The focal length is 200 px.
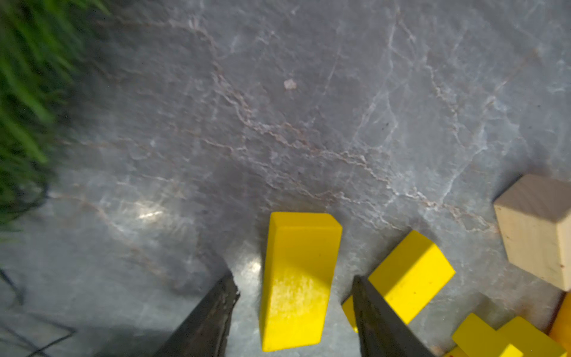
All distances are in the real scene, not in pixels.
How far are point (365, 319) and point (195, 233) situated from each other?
0.078 m

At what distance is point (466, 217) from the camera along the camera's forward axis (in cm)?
12.8

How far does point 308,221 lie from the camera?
3.44 inches

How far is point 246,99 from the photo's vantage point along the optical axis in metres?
0.080

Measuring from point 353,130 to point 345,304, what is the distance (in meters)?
0.093

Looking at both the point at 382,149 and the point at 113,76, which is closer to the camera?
the point at 113,76

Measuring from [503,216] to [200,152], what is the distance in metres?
0.182

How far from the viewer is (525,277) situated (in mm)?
161

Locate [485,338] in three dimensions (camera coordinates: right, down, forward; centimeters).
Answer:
(13.8, 10.6, 14.0)

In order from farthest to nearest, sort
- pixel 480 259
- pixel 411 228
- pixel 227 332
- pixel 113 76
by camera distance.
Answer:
pixel 480 259
pixel 411 228
pixel 227 332
pixel 113 76

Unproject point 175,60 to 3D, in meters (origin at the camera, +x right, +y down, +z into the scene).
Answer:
(-0.040, -0.038, 0.071)

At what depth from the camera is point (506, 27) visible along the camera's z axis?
100 millimetres

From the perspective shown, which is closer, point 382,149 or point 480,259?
point 382,149

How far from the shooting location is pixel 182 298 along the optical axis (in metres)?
0.094

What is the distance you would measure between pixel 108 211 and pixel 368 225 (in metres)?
0.119

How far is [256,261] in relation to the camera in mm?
99

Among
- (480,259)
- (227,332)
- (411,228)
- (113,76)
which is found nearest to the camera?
(113,76)

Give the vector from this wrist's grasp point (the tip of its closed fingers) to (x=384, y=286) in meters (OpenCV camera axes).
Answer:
(0.052, 0.006, 0.014)

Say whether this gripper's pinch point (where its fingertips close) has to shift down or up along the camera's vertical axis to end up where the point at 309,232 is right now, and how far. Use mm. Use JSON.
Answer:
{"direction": "up", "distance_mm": 28}

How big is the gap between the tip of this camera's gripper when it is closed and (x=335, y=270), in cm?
3.2

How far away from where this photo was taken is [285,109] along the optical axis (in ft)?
0.279

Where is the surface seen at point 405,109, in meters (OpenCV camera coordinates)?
(0.058, -0.030, 0.099)

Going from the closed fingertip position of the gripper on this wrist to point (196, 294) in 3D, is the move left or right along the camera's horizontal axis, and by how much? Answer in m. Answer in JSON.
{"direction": "left", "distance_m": 0.044}

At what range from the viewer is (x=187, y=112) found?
3.01 inches

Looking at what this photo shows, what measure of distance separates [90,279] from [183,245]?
3.6 cm

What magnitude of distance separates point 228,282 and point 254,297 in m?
0.021

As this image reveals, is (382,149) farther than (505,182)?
No
